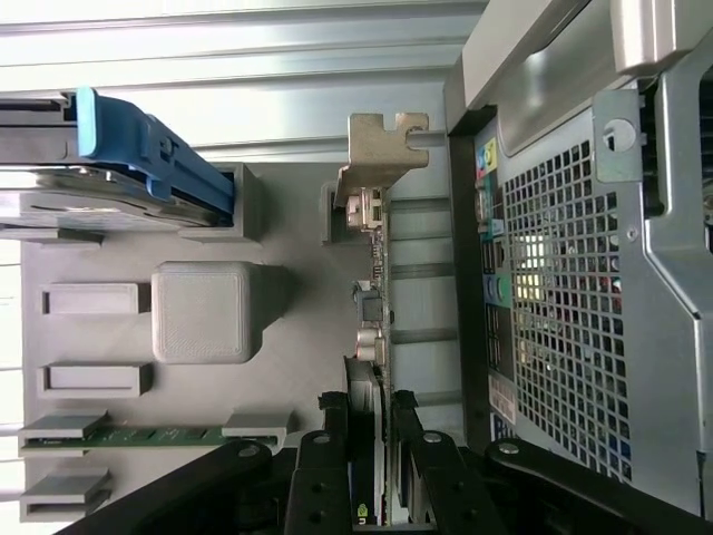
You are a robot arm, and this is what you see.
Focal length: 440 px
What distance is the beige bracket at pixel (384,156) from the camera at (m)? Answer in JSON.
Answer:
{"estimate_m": 0.12}
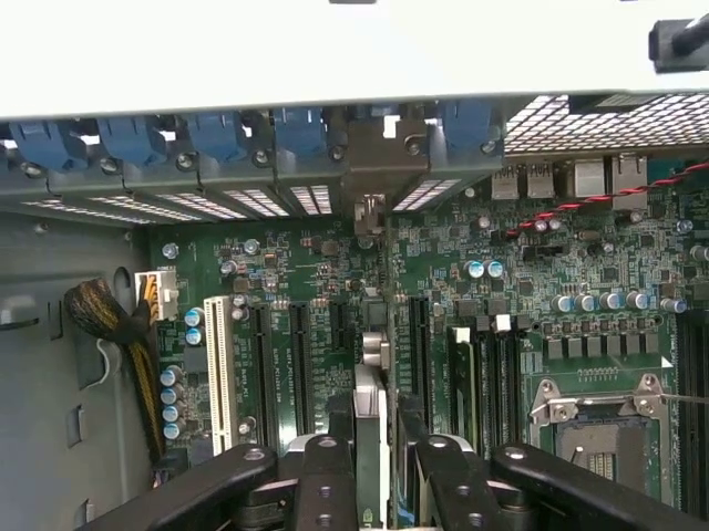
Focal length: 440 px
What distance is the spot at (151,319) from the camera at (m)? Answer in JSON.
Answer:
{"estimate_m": 0.19}
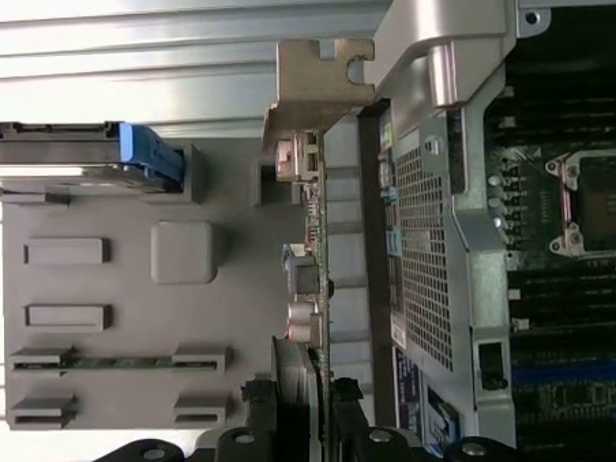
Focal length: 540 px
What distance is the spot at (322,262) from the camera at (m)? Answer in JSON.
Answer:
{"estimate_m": 0.15}
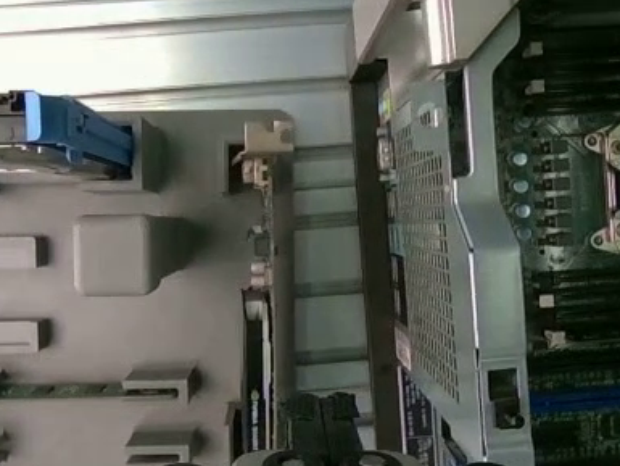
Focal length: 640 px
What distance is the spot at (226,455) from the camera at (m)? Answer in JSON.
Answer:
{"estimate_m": 0.36}
